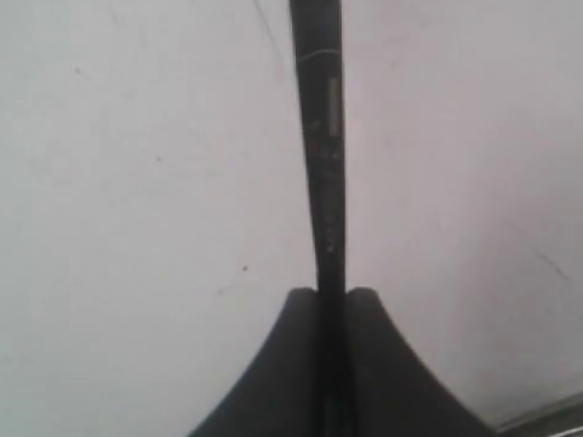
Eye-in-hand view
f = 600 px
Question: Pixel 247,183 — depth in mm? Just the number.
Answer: 155

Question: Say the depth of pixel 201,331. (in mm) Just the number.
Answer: 162

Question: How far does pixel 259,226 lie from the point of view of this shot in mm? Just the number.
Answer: 156

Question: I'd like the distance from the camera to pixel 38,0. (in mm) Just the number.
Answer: 157

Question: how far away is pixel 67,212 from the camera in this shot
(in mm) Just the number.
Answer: 163

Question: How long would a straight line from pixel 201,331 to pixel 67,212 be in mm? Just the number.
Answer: 48

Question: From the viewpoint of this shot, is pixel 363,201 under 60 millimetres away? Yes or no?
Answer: no

